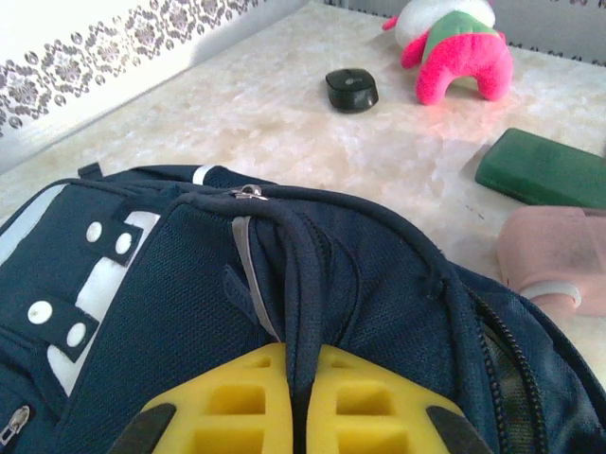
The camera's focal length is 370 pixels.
Question: Which is the closer of the two, pixel (384, 378) or pixel (16, 177)?
Answer: Pixel (384, 378)

Question: From where this photo was taken, how far away is pixel (569, 280)?
Answer: 23.9 centimeters

Question: Please tell me the depth of pixel (268, 90) as seen from the camera.
Answer: 52.1 centimeters

Question: Is it more than 72 centimeters from the camera to pixel (273, 75)?
Answer: No

Question: the camera and pixel (251, 78) less than 100 centimeters apart?
Answer: Yes

